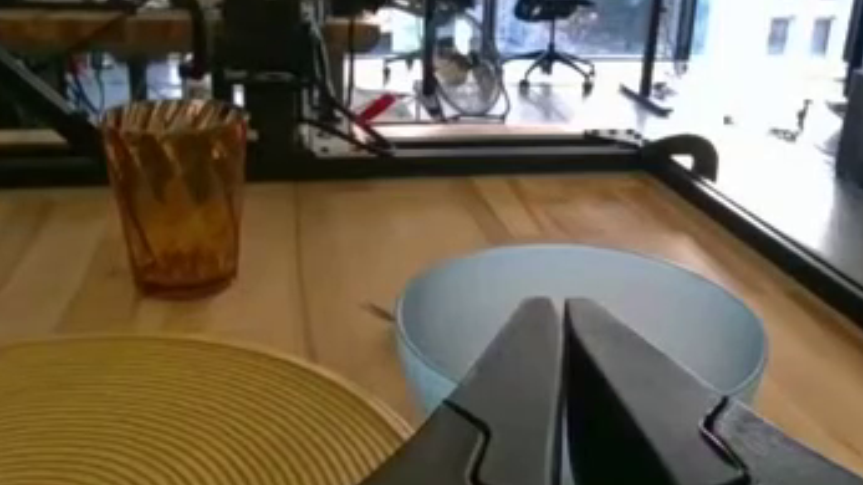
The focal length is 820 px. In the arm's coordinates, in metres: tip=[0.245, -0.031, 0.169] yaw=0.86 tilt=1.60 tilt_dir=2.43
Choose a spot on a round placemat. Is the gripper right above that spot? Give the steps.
Round placemat: at (103, 421)
Going straight down, the gripper lands: below the image
Offset right in the image: about -0.195 m
Offset up in the image: about 0.236 m
Image right, in the arm's axes = (cos(yaw), sin(yaw)) = (cos(0.86), sin(0.86)) = (0.652, 0.758)
Image up, in the arm's axes = (-sin(yaw), cos(yaw)) = (-0.758, 0.652)
Move = offset right * image right + offset up * image up = -0.195 * (0.652, 0.758) + 0.236 * (-0.758, 0.652) = (-0.306, 0.006) m
Goal = tip + move = (0.245, -0.031) + (-0.306, 0.006) = (-0.061, -0.025) m
Length of the move = sqrt((-0.306)^2 + 0.006^2) = 0.306 m
Lined up (within 0.02 m)? 0.306 >= 0.02, so no
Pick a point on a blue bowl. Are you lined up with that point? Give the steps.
Blue bowl: at (685, 312)
Going straight down, the gripper lands: below the image
Offset right in the image: about 0.090 m
Offset up in the image: about 0.287 m
Image right, in the arm's axes = (cos(yaw), sin(yaw)) = (cos(0.86), sin(0.86)) = (0.652, 0.758)
Image up, in the arm's axes = (-sin(yaw), cos(yaw)) = (-0.758, 0.652)
Move = offset right * image right + offset up * image up = 0.090 * (0.652, 0.758) + 0.287 * (-0.758, 0.652) = (-0.159, 0.255) m
Goal = tip + move = (0.245, -0.031) + (-0.159, 0.255) = (0.086, 0.224) m
Length of the move = sqrt((-0.159)^2 + 0.255^2) = 0.301 m
Lined up (within 0.02 m)? 0.301 >= 0.02, so no
